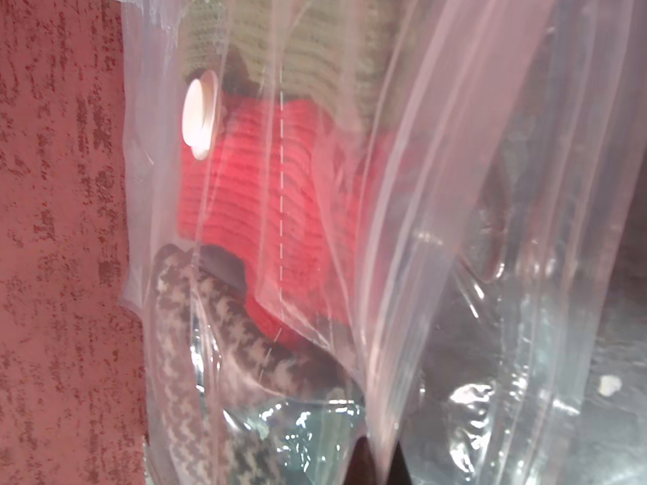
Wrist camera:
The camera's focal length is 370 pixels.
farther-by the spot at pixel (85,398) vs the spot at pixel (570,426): 0.566m.
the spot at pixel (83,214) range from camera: 0.644m.
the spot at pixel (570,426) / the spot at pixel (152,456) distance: 0.753m.
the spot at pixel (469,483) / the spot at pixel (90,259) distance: 0.670m.
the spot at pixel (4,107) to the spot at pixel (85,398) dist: 0.434m.
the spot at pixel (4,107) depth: 0.583m.
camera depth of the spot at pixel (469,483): 0.149m.
